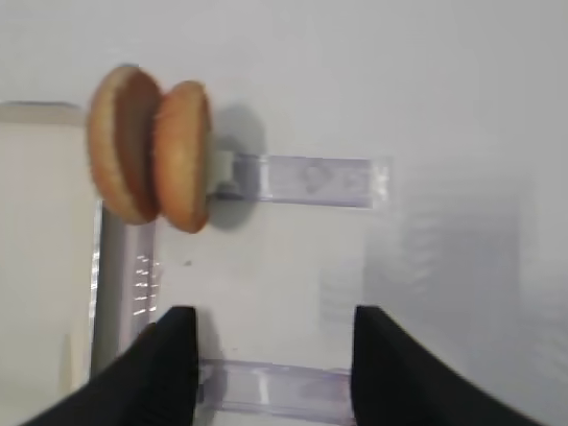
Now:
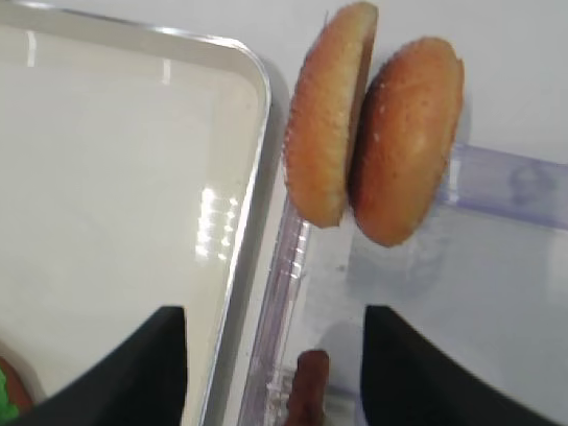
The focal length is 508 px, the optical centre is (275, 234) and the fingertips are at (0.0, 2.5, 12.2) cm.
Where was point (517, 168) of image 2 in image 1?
[305, 166]
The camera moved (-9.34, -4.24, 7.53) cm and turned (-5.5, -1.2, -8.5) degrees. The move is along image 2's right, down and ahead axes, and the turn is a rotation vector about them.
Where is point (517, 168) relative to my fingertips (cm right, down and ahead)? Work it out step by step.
Same point in image 1: (305, 166)
Lens distortion: small
With the camera's turn undone = (305, 166) rotated by (5.5, 1.2, 8.5) degrees = (330, 122)
Parallax in x = 330 - 517 = -187 px
Pixels from centre = 330 - 275 = 55 px
Depth = (focal length * move right - pixels from centre * move ahead) / parallax = (508 * (-9.34) - 55 * 7.53) / (-187) = (-4744.72 - 414.15) / (-187) = -5158.87 / (-187) = 27.6 cm
Right of the camera = (x - centre x) * depth / focal length = (517 - 275) * 27.6 / 508 = 13.1 cm
Down from the camera = (y - centre y) * depth / focal length = (168 - 234) * 27.6 / 508 = -3.6 cm
Offset = (right, down, depth) - fingertips = (13.1, -3.6, 27.6) - (0.0, 2.5, 12.2) = (13.1, -6.1, 15.4) cm
Would the fingertips close on that exact spot? no
